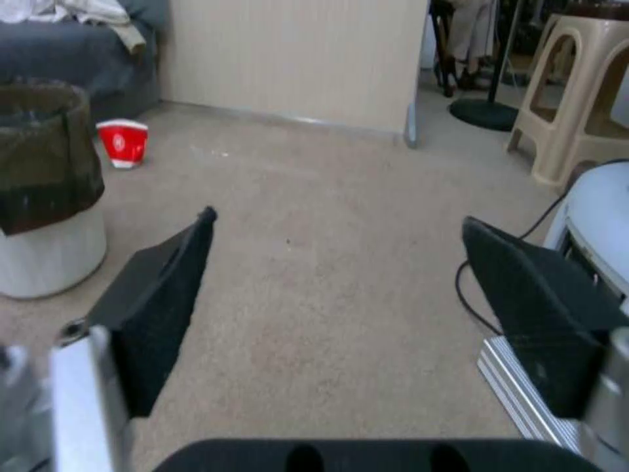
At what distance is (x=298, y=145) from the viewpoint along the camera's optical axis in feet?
4.109

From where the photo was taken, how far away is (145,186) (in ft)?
3.048

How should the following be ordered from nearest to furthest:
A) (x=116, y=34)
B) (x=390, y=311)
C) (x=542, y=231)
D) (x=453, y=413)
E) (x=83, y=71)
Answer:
(x=453, y=413) < (x=390, y=311) < (x=542, y=231) < (x=83, y=71) < (x=116, y=34)

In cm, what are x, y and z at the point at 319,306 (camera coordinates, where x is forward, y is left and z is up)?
(62.2, -0.8, -10.1)

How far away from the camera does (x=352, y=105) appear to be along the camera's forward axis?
1410mm

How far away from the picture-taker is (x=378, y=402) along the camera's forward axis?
1.582 ft

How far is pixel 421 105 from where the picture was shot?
6.058ft

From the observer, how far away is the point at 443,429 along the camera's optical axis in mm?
458

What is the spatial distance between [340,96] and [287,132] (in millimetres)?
272

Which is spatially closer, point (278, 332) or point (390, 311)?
point (278, 332)

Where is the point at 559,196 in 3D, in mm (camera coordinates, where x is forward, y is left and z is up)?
(1089, -841, 105)

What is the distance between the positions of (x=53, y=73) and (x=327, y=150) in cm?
89.3

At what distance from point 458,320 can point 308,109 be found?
1044 millimetres

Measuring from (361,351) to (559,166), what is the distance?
97.3 centimetres

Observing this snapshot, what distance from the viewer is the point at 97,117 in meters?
1.148

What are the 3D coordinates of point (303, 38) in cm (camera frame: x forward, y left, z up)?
(134.7, 4.8, 62.9)

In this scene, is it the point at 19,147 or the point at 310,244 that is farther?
the point at 310,244

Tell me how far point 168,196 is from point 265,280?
41.1 cm

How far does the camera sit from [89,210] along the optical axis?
0.622 meters

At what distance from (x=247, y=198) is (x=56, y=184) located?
44.7 cm

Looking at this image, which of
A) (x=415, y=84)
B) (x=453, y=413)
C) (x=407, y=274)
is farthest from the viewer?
(x=415, y=84)

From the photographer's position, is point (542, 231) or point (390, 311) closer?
point (390, 311)

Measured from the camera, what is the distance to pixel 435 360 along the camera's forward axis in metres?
0.545
